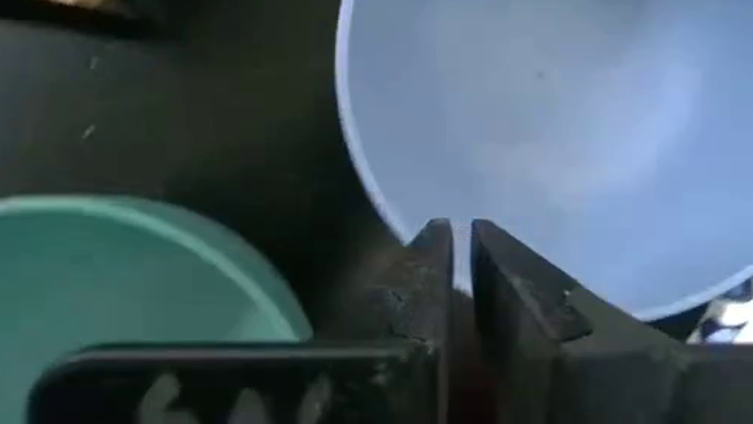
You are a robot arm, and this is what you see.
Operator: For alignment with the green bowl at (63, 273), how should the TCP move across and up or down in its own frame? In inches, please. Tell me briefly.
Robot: That's 5.8 inches to the left and 2.1 inches down.
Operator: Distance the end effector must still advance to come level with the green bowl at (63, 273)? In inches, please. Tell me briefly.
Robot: 2.6 inches along the approach axis.
